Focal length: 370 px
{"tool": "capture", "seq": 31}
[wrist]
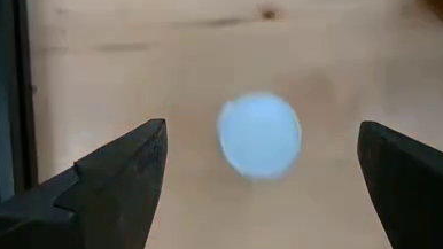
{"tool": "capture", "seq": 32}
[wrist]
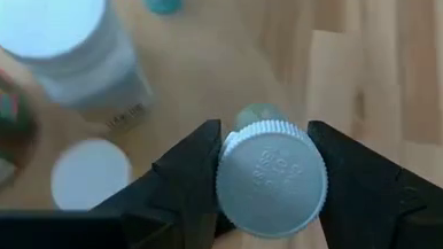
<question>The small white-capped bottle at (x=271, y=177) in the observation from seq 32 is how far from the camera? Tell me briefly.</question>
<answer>The small white-capped bottle at (x=271, y=177) in the observation from seq 32 sits about 8.4 cm away.</answer>
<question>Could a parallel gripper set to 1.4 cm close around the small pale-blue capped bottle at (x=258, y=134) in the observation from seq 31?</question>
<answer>No.</answer>
